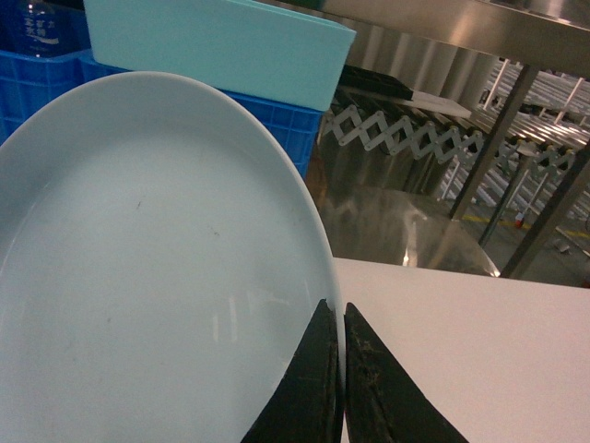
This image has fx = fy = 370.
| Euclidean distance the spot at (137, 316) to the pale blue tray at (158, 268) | 2 centimetres |
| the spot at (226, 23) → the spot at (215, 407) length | 43 centimetres |
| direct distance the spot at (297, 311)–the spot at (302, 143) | 43 centimetres |
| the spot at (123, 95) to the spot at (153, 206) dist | 4 centimetres |
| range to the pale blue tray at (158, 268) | 13 centimetres |
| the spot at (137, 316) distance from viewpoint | 13 centimetres |
